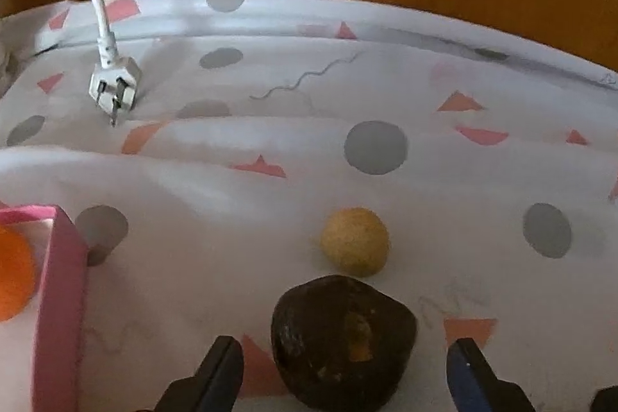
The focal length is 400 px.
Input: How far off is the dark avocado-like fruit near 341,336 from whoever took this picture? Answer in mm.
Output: 118 millimetres, roughly.
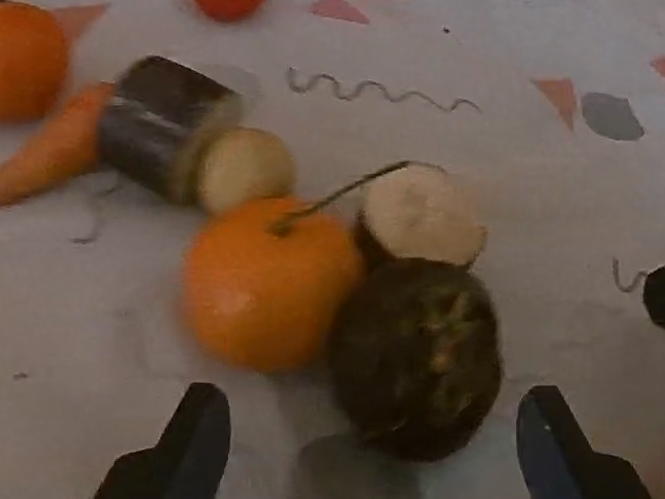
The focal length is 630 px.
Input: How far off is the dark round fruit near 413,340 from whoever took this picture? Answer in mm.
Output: 123 millimetres, roughly.
